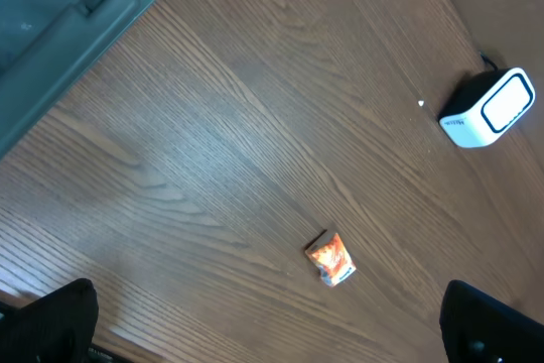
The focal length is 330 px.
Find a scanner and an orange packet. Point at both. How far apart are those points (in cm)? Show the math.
Scanner: pixel (487, 108), depth ≈ 53.0 cm
Orange packet: pixel (330, 258), depth ≈ 48.5 cm
Difference across the image ≈ 35.4 cm
Depth difference = 53.0 − 48.5 = 4.5 cm
Total distance = √(difference across the image² + depth difference²) = √(35.4² + 4.5²) = 35.7 cm
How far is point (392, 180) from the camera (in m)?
0.555
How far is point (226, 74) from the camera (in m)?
0.416
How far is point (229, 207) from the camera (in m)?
0.441
